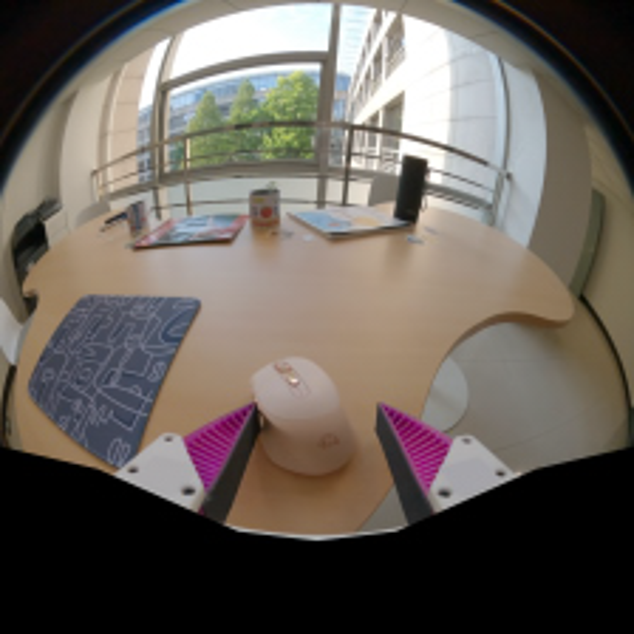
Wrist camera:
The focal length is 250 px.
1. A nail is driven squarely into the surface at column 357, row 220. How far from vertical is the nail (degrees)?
1
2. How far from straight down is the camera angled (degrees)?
50
